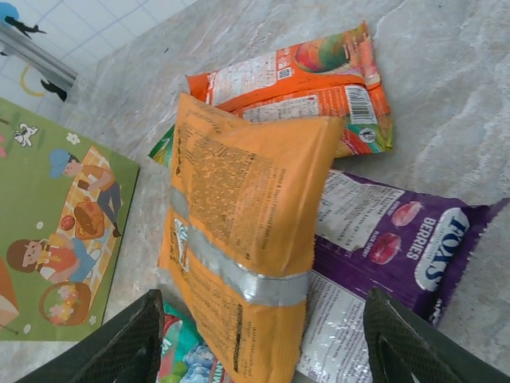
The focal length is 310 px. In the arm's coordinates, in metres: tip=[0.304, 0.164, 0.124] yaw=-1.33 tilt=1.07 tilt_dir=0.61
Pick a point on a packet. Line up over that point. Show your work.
Packet: pixel (249, 179)
Spot straight below the gripper: (351, 326)
Gap right in the image ≈ -0.016 m
Gap up in the image ≈ 0.056 m
Image right, in the arm's axes = (cos(yaw), sin(yaw)) = (cos(-1.33), sin(-1.33)) = (0.238, -0.971)
Image up, in the arm's axes = (-sin(yaw), cos(yaw)) = (0.971, 0.238)
Move = gap right × image right + gap up × image up = -0.016 × (0.238, -0.971) + 0.056 × (0.971, 0.238) = (0.051, 0.029) m
New position = tip + move = (0.304, 0.164) + (0.051, 0.029) = (0.355, 0.193) m
Distance to move = √(0.051² + 0.029²) = 0.059 m
Lined up before moving (within 0.02 m)? 0.059 ≥ 0.02, so no
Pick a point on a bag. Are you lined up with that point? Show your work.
Bag: pixel (402, 242)
Spot straight below the gripper: (351, 326)
Gap right in the image ≈ 0.031 m
Gap up in the image ≈ 0.037 m
Image right, in the arm's axes = (cos(yaw), sin(yaw)) = (cos(-1.33), sin(-1.33)) = (0.238, -0.971)
Image up, in the arm's axes = (-sin(yaw), cos(yaw)) = (0.971, 0.238)
Move = gap right × image right + gap up × image up = 0.031 × (0.238, -0.971) + 0.037 × (0.971, 0.238) = (0.043, -0.021) m
New position = tip + move = (0.304, 0.164) + (0.043, -0.021) = (0.347, 0.143) m
Distance to move = √(0.043² + (-0.021)²) = 0.048 m
Lined up (within 0.02 m)? 0.048 ≥ 0.02, so no
